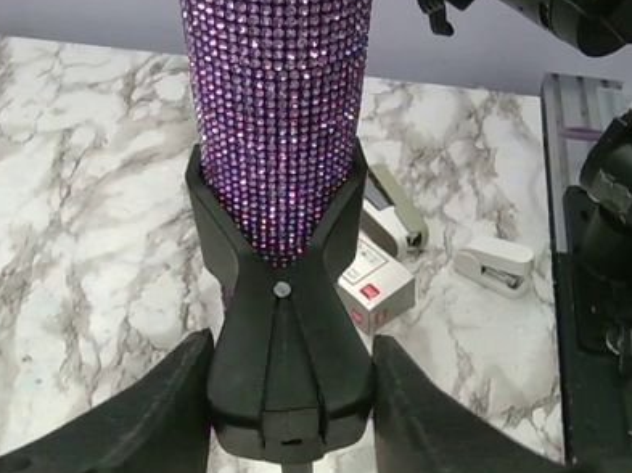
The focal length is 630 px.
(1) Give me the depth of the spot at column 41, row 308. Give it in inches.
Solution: 20.9 in.
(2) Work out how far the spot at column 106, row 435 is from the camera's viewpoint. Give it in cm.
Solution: 8.6 cm.
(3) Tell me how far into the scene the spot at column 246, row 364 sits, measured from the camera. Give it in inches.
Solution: 5.3 in.
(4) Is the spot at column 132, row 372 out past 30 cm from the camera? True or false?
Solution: True.
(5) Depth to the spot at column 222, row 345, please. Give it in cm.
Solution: 13.8 cm.
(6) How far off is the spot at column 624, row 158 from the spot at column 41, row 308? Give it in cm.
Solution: 48.0 cm.
